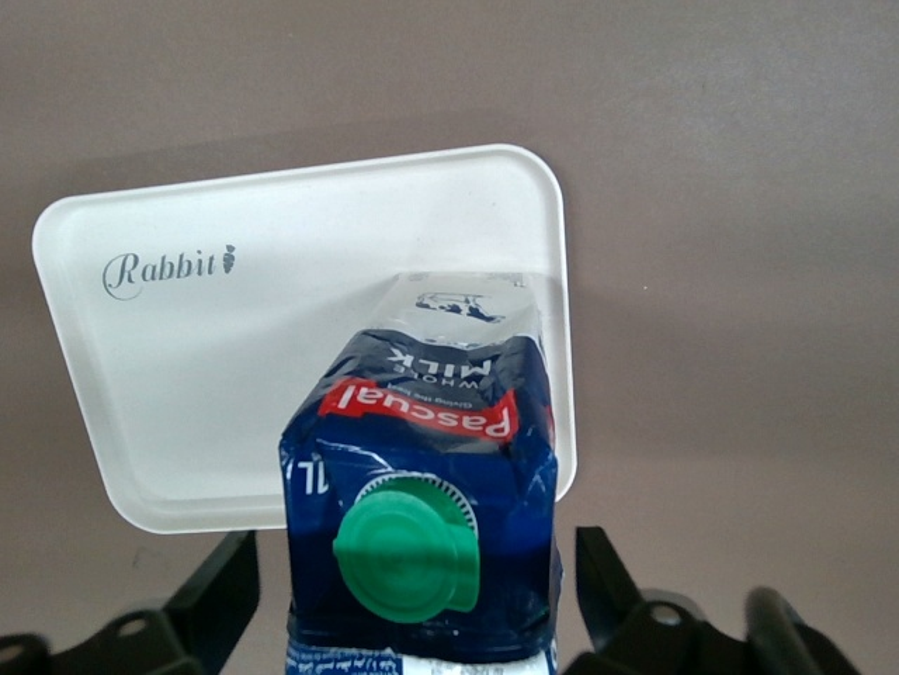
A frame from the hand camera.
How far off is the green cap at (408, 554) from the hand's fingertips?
43 mm
